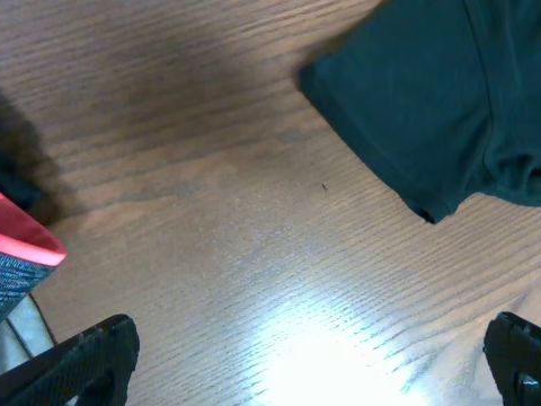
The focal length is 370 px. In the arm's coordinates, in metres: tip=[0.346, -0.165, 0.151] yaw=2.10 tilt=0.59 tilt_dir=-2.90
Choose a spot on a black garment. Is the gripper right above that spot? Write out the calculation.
Black garment: at (493, 97)
Where the gripper would land: (268, 276)
Gap right in the image ≈ 0.177 m
Gap up in the image ≈ 0.140 m
Image right, in the arm's axes = (cos(yaw), sin(yaw)) = (cos(2.10), sin(2.10)) = (-0.505, 0.863)
Image up, in the arm's axes = (-sin(yaw), cos(yaw)) = (-0.863, -0.505)
Move = gap right * image right + gap up * image up = 0.177 * (-0.505, 0.863) + 0.140 * (-0.863, -0.505) = (-0.210, 0.082) m
Target = tip + move = (0.346, -0.165) + (-0.210, 0.082) = (0.136, -0.083) m
Length of the move = sqrt((-0.210)^2 + 0.082^2) = 0.225 m
Lined up (within 0.02 m)? 0.225 >= 0.02, so no
